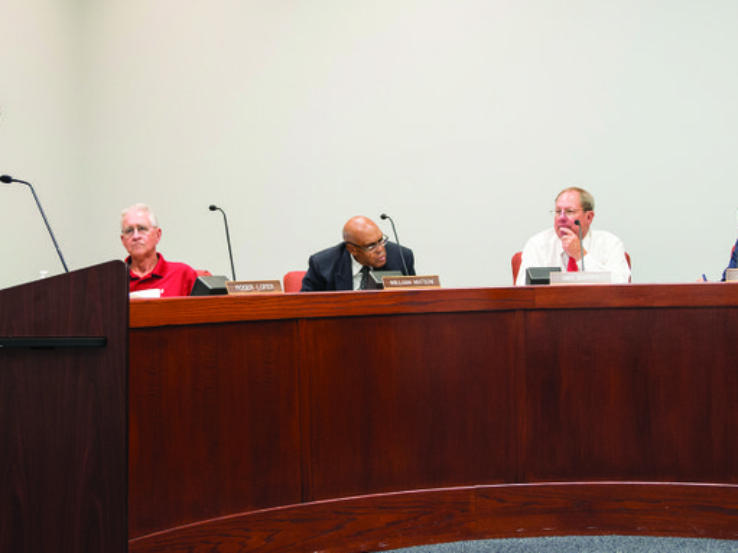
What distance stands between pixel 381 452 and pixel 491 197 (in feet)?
8.39

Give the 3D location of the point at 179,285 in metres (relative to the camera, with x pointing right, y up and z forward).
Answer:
(-0.85, -0.04, 4.09)

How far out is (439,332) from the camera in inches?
117

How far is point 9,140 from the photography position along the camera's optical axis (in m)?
5.27

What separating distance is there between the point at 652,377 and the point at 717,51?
2.46 metres

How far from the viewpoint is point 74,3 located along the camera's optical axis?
19.4 feet

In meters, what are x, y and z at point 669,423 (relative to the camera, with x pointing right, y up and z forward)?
(0.98, -0.48, 3.01)

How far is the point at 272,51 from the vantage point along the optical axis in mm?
5526

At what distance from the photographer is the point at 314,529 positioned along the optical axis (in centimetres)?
279

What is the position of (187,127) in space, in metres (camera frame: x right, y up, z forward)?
(-1.13, 0.92, 5.72)

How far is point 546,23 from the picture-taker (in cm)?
503

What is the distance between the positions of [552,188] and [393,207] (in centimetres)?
91

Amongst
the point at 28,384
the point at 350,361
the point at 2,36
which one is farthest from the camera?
the point at 2,36

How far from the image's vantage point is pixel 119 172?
5.87m

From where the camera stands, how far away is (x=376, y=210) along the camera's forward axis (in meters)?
5.35

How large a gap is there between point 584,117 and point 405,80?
1035 mm

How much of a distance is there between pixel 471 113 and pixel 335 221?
3.31ft

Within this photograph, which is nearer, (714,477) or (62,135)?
(714,477)

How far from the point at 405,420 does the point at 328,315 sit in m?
0.42

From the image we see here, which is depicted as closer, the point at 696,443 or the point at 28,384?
the point at 28,384

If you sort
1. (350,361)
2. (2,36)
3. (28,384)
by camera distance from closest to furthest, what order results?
(28,384) < (350,361) < (2,36)

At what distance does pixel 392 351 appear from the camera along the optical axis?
115 inches

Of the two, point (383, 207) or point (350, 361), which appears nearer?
point (350, 361)
